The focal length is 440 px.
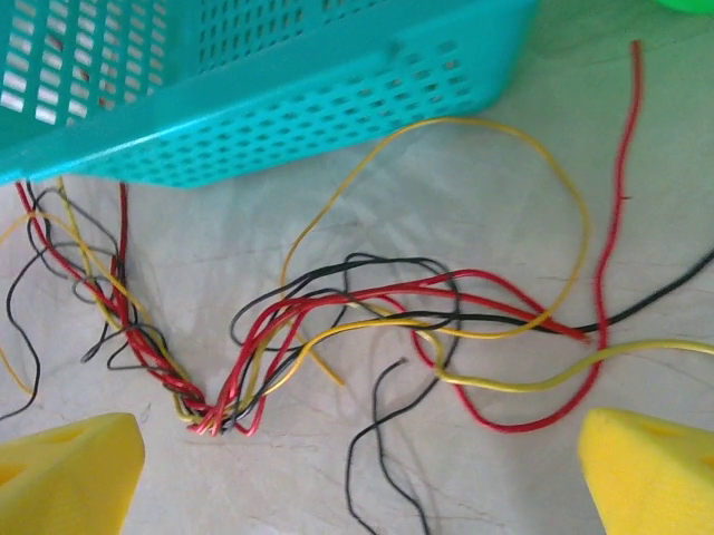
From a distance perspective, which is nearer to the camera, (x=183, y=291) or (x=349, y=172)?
(x=349, y=172)

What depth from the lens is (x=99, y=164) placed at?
7.70 inches

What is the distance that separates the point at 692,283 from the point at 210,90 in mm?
180

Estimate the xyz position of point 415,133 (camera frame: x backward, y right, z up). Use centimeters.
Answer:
(-21.6, 3.2, 6.7)

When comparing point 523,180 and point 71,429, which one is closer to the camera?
point 71,429

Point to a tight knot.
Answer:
(203, 415)

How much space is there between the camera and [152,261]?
26.7 cm

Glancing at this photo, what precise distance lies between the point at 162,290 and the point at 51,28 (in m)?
0.147

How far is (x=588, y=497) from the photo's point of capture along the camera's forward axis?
15.9 cm

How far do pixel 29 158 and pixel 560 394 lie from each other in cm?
21.6

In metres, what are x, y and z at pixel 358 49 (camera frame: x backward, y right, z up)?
(-0.110, 0.002, 0.055)

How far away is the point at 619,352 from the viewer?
0.164m

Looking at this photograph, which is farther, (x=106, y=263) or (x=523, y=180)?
(x=106, y=263)

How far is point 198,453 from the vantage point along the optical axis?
226 mm

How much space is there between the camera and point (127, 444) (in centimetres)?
9.0

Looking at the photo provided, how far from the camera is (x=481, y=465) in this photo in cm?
17.5

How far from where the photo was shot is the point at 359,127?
19.5cm

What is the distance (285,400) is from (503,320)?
0.110 meters
